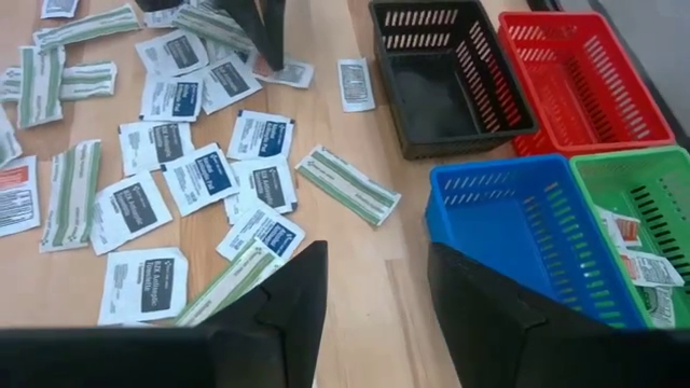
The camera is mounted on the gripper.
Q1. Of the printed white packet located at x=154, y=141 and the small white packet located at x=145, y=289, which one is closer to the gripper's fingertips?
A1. small white packet

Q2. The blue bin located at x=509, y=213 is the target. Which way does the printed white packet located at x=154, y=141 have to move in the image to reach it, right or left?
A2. right

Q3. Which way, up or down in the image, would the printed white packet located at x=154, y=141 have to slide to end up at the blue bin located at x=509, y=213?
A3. down

